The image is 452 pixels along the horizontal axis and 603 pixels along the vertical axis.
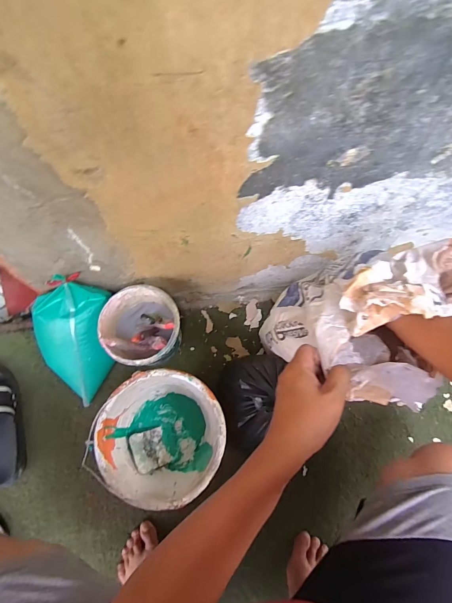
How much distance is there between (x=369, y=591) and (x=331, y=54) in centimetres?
65.5

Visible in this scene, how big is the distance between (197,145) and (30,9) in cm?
18.3

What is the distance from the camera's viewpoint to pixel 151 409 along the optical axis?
30.11 inches

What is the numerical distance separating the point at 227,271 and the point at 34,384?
578 mm

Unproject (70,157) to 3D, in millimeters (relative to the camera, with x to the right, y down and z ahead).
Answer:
(-185, -171, 377)

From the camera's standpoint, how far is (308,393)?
1.039ft

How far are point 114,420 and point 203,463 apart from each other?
0.205m

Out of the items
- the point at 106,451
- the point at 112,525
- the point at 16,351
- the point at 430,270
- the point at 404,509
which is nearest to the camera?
the point at 430,270

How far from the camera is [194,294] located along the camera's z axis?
2.741 feet

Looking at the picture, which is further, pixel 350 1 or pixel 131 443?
pixel 131 443

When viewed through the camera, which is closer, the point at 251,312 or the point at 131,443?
the point at 131,443

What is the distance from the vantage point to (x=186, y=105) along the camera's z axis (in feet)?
1.086

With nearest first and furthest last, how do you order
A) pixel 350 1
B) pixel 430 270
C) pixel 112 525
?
pixel 350 1 < pixel 430 270 < pixel 112 525

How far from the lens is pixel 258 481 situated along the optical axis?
0.972 feet

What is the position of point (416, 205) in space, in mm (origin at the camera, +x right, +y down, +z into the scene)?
(327, -164, 545)

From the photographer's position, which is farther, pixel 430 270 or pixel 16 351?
pixel 16 351

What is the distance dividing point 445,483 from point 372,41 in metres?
0.575

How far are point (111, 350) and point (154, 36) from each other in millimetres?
542

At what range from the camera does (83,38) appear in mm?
264

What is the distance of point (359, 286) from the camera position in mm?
347

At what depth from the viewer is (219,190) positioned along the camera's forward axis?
461mm

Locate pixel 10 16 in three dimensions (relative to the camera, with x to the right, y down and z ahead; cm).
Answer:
(-16.7, -22.1, 24.6)

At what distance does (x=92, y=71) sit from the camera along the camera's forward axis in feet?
0.948
